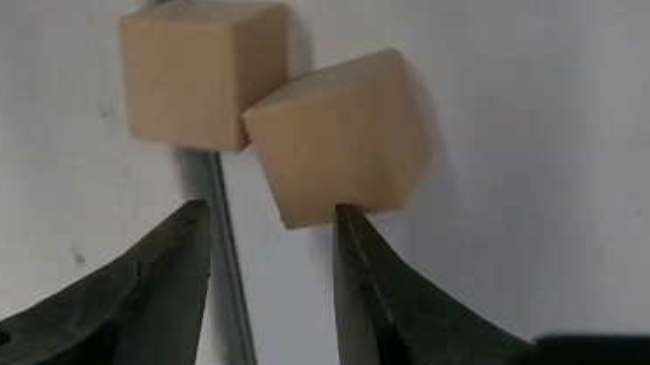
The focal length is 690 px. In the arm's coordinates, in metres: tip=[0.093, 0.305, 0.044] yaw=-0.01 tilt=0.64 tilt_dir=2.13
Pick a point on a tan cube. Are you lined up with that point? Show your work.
Tan cube: at (339, 136)
Where the gripper would land if lowered straight down: (279, 207)
Gap right in the picture ≈ 0.013 m
Gap up in the picture ≈ 0.018 m
Picture right, in the arm's axes = (cos(yaw), sin(yaw)) = (cos(-0.01), sin(-0.01)) = (1.000, -0.010)
Picture up, in the arm's axes = (-sin(yaw), cos(yaw)) = (0.010, 1.000)
Move = gap right × picture right + gap up × picture up = 0.013 × (1.000, -0.010) + 0.018 × (0.010, 1.000) = (0.013, 0.018) m
Target = tip + move = (0.093, 0.305) + (0.013, 0.018) = (0.106, 0.323) m
Distance to move = √(0.013² + 0.018²) = 0.022 m
Lined up (within 0.02 m)? 0.022 ≥ 0.02, so no
